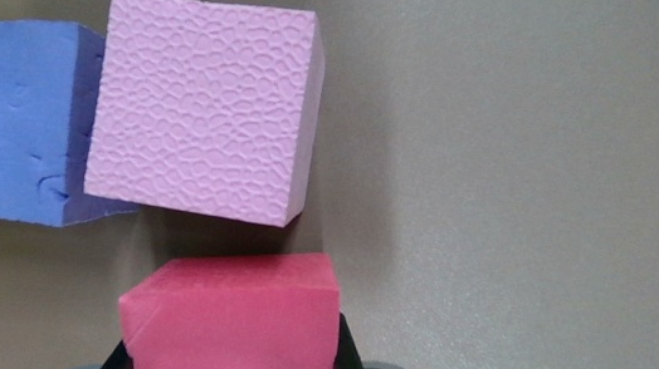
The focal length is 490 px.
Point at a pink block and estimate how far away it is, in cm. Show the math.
Pixel: (201, 107)
Opposite edges: (191, 213), (222, 4)
Size in the image = √((222 - 191)² + (213 - 4)²) = 211 px
True size ≈ 5.8 cm
Depth = focal length × true size / size in the image = 490 × 5.8 / 211 = 13.5 cm
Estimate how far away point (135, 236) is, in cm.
20.1
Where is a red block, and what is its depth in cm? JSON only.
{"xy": [230, 359], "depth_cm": 12.3}
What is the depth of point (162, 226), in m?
0.199
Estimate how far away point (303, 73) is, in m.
0.131
